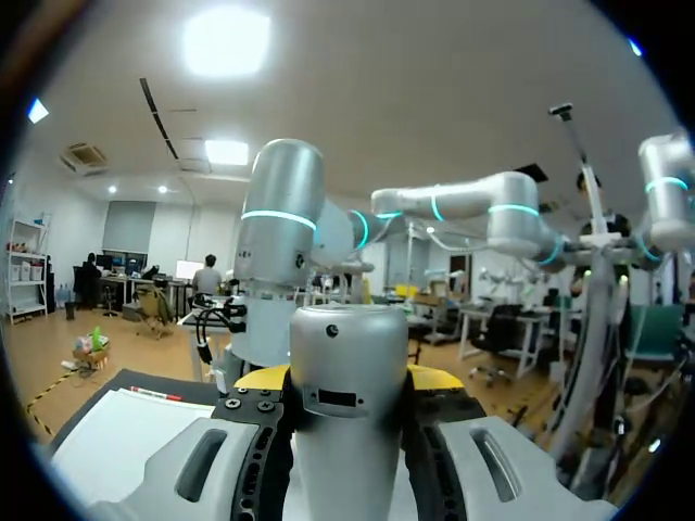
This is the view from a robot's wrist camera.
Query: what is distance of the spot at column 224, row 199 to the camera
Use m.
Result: The spot at column 224, row 199 appears at a camera distance of 3.977 m.
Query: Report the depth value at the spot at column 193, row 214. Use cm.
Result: The camera sees the spot at column 193, row 214 at a depth of 401.7 cm.
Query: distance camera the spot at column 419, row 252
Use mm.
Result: Measured from the camera, the spot at column 419, row 252 is 4987 mm away.
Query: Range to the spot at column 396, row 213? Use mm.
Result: From the viewpoint of this photo, the spot at column 396, row 213 is 642 mm away.
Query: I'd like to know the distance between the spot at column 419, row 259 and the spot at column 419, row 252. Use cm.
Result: The distance of the spot at column 419, row 259 from the spot at column 419, row 252 is about 17.1 cm.
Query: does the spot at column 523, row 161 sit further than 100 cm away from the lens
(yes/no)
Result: yes
